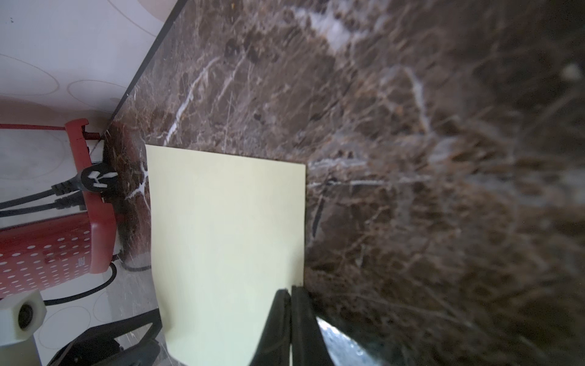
Query: What distance along the pointing axis separates the jaws from the paper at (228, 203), in cm? Leave out the unit.
Result: 4.3
Query: To center the gripper's aim on the paper, which vertical direction in the camera picture?
Result: up
Query: Before grasping the paper, should you move the gripper right? Yes or no?
Result: No.
